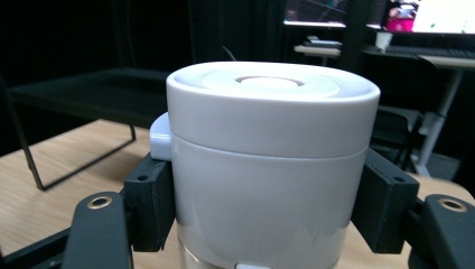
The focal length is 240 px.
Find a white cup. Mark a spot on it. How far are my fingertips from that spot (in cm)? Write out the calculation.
Where the fingertips would meet: pixel (256, 148), depth ≈ 11.2 cm
White cup: pixel (269, 163), depth ≈ 5.9 cm
Forward = object depth - fingertip depth = 5.9 - 11.2 = -5.3 cm
Right of the fingertips ≈ -0.1 cm
Down from the fingertips ≈ 0.0 cm
Straight-line distance = √(forward² + right² + down²) = √((-5.3)² + (-0.1)² + 0.0²) = 5.3 cm
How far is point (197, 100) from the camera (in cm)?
5.9
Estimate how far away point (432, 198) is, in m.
0.062
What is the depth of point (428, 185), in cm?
45.2
